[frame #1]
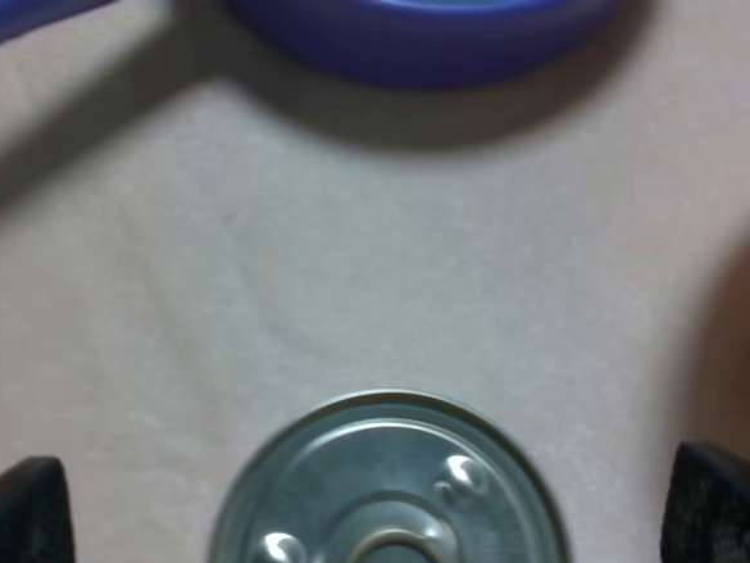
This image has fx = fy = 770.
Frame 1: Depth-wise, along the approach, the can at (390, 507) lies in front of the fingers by 18 millimetres.
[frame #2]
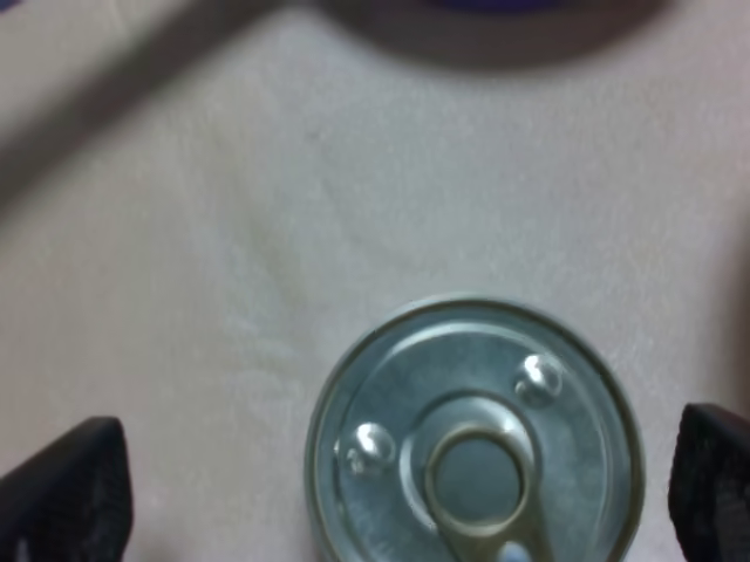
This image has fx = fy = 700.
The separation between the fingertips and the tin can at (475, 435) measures 24 millimetres.
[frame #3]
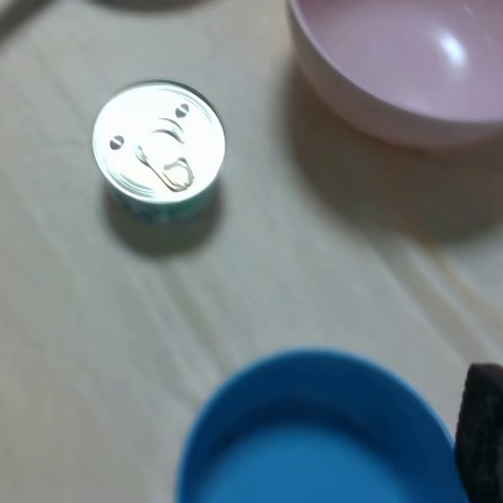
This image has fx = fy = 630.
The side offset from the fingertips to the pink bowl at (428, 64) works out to 132 millimetres right.
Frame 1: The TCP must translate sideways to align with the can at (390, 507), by 5 millimetres right.
